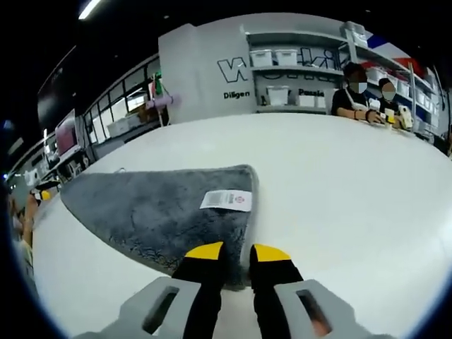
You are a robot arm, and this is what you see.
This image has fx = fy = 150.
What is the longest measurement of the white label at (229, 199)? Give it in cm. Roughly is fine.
5 centimeters, roughly.

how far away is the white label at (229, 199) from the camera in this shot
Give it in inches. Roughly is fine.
I'd say 6 inches.

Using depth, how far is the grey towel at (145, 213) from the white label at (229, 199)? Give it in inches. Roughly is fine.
approx 4 inches

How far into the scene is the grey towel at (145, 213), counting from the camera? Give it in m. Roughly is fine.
It's about 0.16 meters away.

